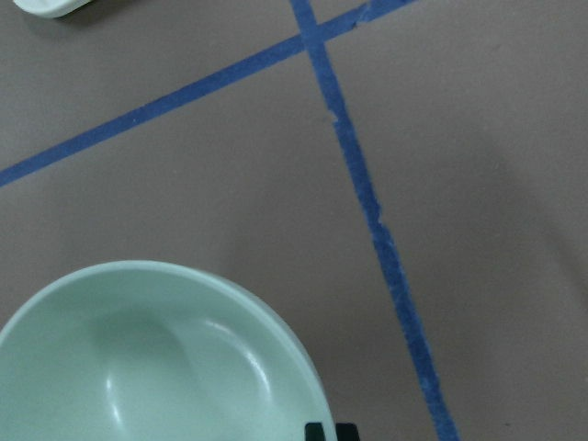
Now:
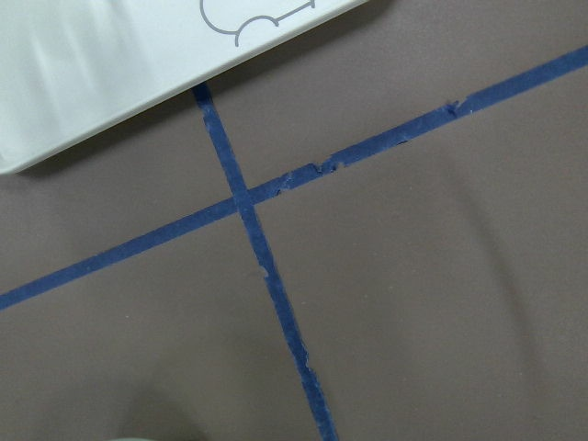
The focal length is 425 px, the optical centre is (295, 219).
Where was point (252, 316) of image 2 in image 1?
[317, 167]
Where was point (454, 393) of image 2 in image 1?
[556, 250]
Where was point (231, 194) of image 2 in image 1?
[298, 31]
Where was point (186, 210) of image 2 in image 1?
[247, 52]
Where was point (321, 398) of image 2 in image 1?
[394, 258]
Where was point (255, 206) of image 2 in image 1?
[326, 42]
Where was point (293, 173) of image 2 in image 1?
[372, 3]
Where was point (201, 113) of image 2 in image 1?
out of view
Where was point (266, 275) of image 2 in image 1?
[336, 120]
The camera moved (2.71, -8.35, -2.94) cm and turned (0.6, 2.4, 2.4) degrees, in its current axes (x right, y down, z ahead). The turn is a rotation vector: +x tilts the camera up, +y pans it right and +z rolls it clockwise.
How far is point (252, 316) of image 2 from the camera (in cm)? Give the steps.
Match in image 1: (317, 167)
Lens distortion: small
Without the rotation = (317, 167) rotated by (-0.6, -2.4, -2.4) degrees = (297, 171)
Disparity in y = 171 - 316 = -145 px
Pixels from centre = 171 - 219 = -48 px
Depth = (focal length * move down - pixels from centre * move ahead) / disparity = (425 * (-8.35) - (-48) * (-2.94)) / (-145) = (-3548.75 - 141.12) / (-145) = -3689.87 / (-145) = 25.4 cm
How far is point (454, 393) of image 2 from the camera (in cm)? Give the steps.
Match in image 1: (556, 250)
Lens distortion: small
Without the rotation = (556, 250) rotated by (-0.6, -2.4, -2.4) degrees = (533, 243)
Disparity in y = 243 - 393 = -150 px
Pixels from centre = 243 - 219 = 24 px
Depth = (focal length * move down - pixels from centre * move ahead) / disparity = (425 * (-8.35) - 24 * (-2.94)) / (-150) = (-3548.75 - (-70.56)) / (-150) = -3478.19 / (-150) = 23.2 cm
